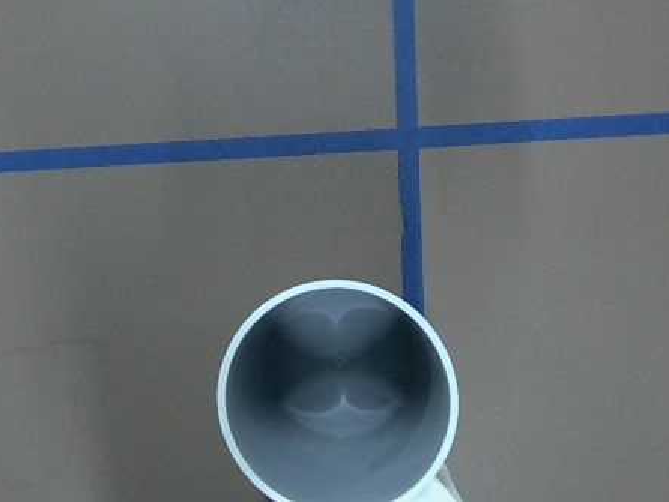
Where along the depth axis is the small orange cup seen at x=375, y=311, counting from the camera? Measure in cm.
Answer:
No small orange cup in view, so I can't say.
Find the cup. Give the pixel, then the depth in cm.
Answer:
x=340, y=402, 33.3 cm
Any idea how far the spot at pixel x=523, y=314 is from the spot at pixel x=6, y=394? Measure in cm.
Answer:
Around 25.8 cm.
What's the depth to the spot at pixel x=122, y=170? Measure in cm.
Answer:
About 33.9 cm from the camera.
